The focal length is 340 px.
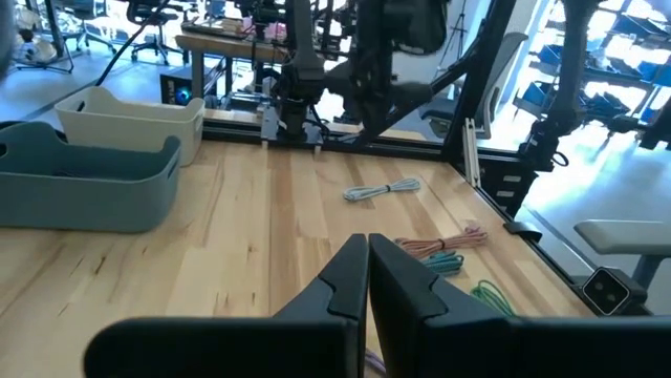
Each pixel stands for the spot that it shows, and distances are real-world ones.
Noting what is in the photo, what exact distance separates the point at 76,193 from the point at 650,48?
18.689 ft

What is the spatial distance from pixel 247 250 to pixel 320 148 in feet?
1.146

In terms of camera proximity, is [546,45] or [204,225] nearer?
[204,225]

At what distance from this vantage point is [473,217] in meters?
0.588

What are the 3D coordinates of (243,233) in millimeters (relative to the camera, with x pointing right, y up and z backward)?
(-124, -54, -449)

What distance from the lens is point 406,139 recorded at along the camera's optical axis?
821mm

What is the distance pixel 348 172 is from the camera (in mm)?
660

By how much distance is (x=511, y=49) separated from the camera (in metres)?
2.123

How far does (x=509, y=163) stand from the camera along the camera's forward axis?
0.816 m

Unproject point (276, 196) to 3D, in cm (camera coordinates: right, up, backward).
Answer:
(-9.8, -0.7, -54.1)

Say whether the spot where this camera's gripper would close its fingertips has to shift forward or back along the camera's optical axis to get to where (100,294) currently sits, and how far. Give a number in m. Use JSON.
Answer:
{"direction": "forward", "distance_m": 0.222}

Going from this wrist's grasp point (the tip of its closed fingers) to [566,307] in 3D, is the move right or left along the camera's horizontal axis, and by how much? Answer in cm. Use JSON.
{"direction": "right", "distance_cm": 28.1}

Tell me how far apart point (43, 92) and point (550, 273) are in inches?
146.78

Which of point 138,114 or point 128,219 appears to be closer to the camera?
point 128,219

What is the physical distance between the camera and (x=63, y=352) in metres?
0.279

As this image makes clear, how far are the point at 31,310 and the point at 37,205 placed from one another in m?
0.119

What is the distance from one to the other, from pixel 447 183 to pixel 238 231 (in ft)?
1.427

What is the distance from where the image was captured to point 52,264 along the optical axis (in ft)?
1.159

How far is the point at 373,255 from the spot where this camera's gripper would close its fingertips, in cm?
2.0

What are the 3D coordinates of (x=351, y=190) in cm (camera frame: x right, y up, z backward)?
(2.4, 0.3, -58.9)

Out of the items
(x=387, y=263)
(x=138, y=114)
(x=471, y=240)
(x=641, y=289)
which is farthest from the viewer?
(x=138, y=114)

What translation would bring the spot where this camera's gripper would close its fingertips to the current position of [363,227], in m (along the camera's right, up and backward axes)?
(0.028, -0.033, -0.398)

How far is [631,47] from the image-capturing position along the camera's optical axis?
409.8 centimetres

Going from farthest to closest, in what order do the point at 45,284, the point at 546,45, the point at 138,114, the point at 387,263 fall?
the point at 546,45 → the point at 138,114 → the point at 45,284 → the point at 387,263

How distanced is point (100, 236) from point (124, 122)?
0.575 feet

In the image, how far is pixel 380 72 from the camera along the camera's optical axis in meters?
0.468

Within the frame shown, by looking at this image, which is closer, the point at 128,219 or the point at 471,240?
the point at 128,219
